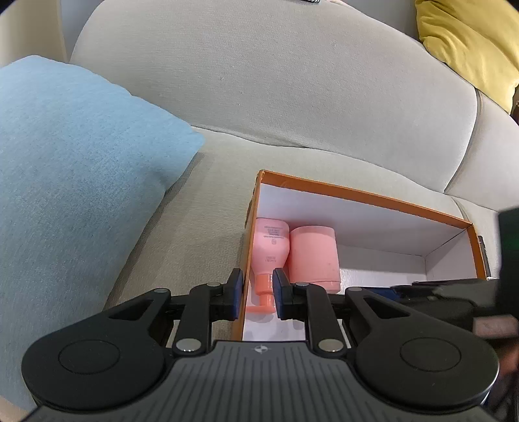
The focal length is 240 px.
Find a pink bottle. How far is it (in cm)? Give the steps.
Position in the image: (271, 243)
Opposite edges: (264, 313), (273, 219)
Size in pixels = √((273 − 264)² + (313 − 219)²) = 94 px
True size ≈ 9.4 cm
Distance from the camera = focal length × true size / size in pixels = 240 × 9.4 / 94 = 24.0 cm
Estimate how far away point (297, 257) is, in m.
0.24
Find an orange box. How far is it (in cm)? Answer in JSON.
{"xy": [390, 242], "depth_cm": 27.6}
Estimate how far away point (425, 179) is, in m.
0.47
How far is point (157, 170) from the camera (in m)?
0.26
